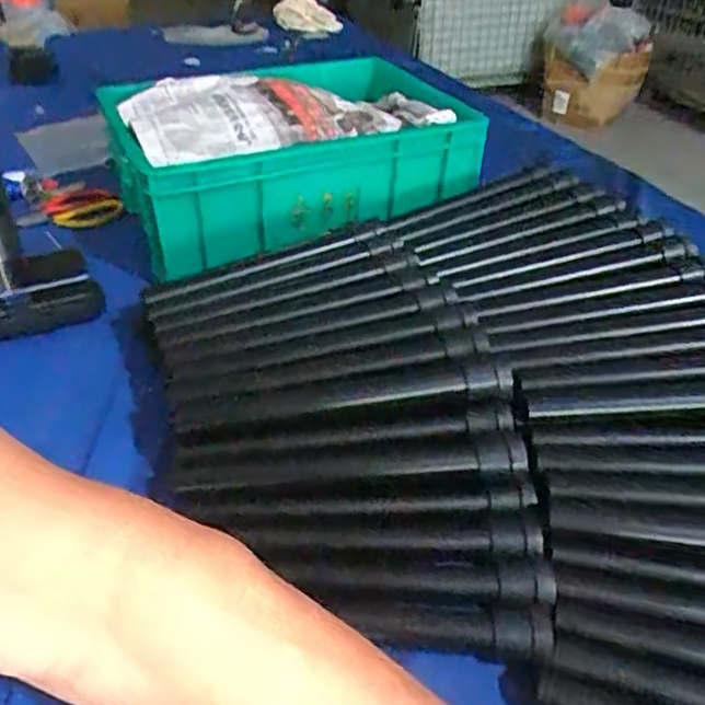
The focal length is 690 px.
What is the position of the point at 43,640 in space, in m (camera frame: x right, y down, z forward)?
(-0.110, 0.103, 0.245)

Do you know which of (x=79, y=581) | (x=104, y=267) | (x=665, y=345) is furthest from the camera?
(x=104, y=267)

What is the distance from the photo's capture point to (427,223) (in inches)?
28.31

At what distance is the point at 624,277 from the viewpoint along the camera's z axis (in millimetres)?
635

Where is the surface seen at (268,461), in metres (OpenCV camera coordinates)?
(-0.061, 0.079, 0.502)

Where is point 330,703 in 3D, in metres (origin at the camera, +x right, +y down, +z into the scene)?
(-0.009, 0.142, 0.278)

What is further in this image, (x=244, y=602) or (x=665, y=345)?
(x=665, y=345)

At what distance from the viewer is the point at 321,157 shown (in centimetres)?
73.8

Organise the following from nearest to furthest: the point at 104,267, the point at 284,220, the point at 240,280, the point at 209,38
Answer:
the point at 240,280 < the point at 284,220 < the point at 104,267 < the point at 209,38

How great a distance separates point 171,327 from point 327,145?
11.01 inches

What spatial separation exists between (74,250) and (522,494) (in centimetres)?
62.4

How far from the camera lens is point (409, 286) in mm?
603

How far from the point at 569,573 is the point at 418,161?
0.499m

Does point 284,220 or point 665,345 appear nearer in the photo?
point 665,345

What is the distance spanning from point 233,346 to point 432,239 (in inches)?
9.94

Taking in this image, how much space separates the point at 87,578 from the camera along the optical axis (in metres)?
0.250

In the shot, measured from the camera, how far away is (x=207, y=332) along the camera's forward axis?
1.921 feet

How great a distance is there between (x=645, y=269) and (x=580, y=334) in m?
0.116

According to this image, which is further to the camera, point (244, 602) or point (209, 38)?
point (209, 38)

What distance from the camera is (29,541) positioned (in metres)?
0.240

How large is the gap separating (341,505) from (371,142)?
416 mm

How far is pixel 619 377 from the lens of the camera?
532 millimetres

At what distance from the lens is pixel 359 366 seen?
53.7 centimetres
